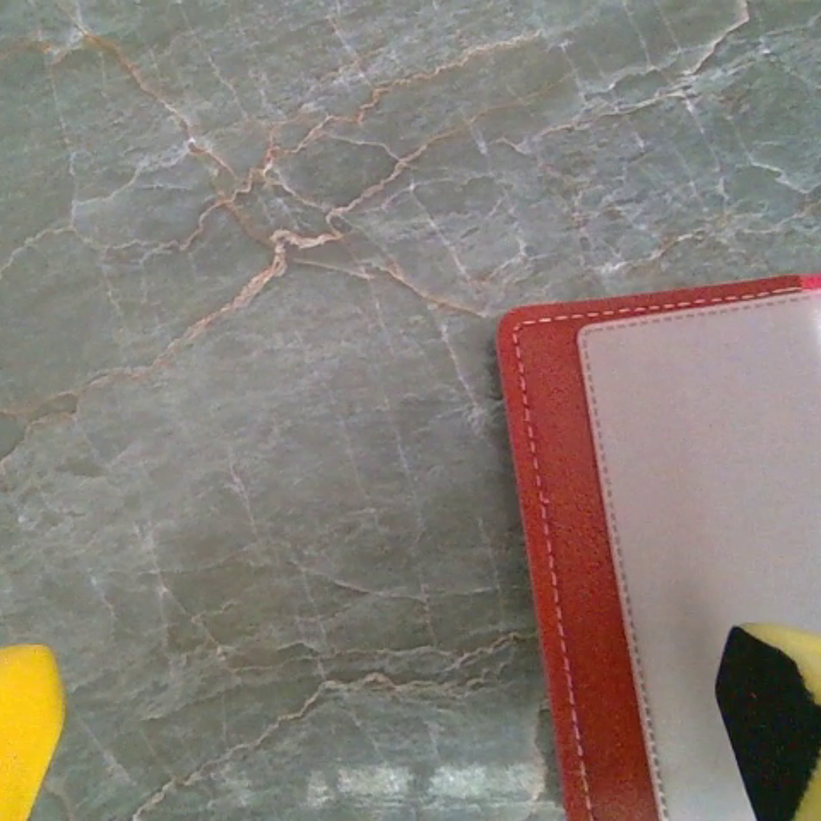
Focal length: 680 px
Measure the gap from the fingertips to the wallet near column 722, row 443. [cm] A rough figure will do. I'd put it at 8 centimeters.
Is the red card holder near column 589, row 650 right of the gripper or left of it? The red card holder near column 589, row 650? right.
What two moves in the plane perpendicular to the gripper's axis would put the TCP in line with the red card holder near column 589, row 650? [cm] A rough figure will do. You'd move 4 centimeters to the right and 2 centimeters down.
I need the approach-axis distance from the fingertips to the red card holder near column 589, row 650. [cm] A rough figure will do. Around 2 centimeters to go.
